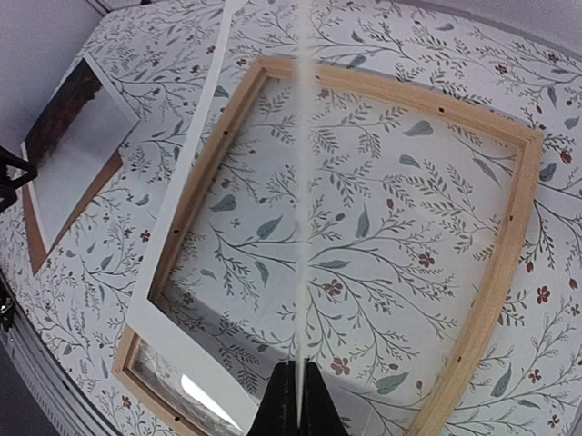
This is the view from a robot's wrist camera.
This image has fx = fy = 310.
**Question:** Point (317, 137) is how far from point (269, 329)? I need it in inches.
**Answer:** about 8.1 inches

**Question:** Point (63, 44) is how far from point (282, 108)? I need it in inches.
**Answer:** about 28.9 inches

**Question:** Point (185, 63) is how far from point (403, 78)? I need it in inches.
**Answer:** about 12.9 inches

